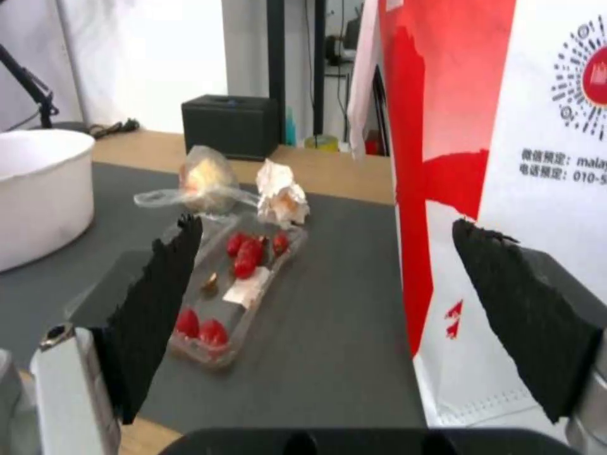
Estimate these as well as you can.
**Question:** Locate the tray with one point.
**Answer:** x=240, y=291

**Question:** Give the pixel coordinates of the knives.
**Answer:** I can't see the knives here.

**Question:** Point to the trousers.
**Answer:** This photo doesn't show any trousers.

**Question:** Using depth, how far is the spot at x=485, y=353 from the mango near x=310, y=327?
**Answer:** I can't tell, because I don't see any mango.

